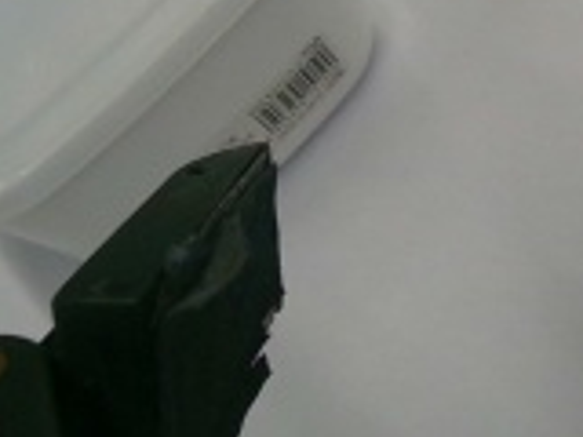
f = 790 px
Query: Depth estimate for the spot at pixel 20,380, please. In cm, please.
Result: 7.3 centimetres
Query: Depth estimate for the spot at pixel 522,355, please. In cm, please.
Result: 17.8 centimetres
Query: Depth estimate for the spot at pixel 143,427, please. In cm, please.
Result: 7.5 centimetres
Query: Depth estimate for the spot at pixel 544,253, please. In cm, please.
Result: 18.3 centimetres
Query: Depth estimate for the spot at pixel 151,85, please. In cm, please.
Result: 17.5 centimetres
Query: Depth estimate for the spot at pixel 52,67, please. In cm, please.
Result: 18.8 centimetres
